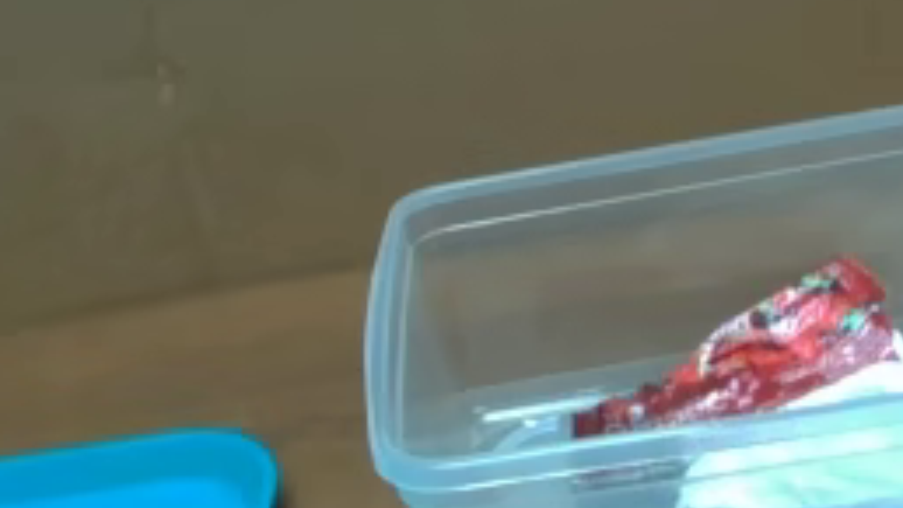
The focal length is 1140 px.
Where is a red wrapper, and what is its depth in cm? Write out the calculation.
Position in the image: (810, 334)
Endpoints: (576, 429), (883, 301)
Span in the image = √((883 − 576)² + (429 − 301)²) = 333 px
Actual span ≈ 12.4 cm
Distance from the camera = focal length × actual span / span in the image = 1140 × 12.4 / 333 = 42.5 cm
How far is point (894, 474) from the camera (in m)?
0.289
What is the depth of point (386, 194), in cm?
62.3
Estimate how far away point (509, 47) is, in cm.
58.6
